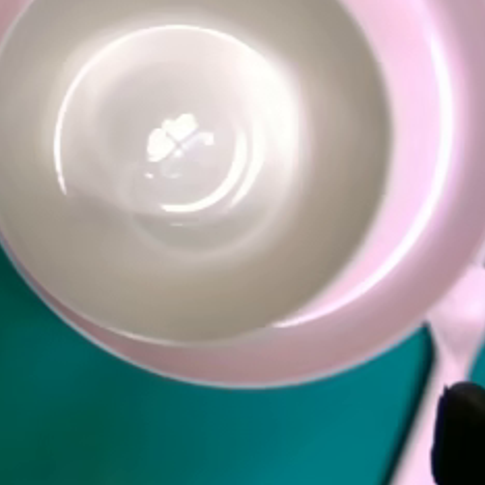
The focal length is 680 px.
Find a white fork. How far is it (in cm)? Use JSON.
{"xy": [463, 314], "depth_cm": 24.1}
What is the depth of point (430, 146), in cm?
24.4
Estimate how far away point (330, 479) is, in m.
0.241
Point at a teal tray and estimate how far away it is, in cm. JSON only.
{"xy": [63, 448], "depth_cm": 23.5}
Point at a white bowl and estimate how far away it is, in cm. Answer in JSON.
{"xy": [187, 127], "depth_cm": 23.9}
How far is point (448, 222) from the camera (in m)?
0.237
